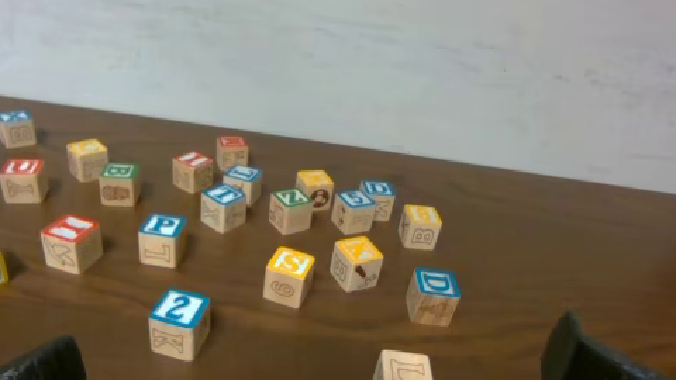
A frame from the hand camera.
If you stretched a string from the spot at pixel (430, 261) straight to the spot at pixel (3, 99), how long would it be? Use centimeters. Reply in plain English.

approx 57.8 cm

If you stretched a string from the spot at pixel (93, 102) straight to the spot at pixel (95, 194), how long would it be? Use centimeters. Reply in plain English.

approx 23.2 cm

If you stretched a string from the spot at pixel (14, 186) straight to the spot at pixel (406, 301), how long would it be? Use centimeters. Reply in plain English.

approx 34.9 cm

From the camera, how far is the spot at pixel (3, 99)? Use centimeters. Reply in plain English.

It's about 57.7 cm away.

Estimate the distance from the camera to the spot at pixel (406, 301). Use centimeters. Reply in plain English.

I'd estimate 36.4 cm.

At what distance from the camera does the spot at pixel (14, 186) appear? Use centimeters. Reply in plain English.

Approximately 38.0 cm.

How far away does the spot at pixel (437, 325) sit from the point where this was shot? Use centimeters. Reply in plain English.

Depth: 35.1 cm.

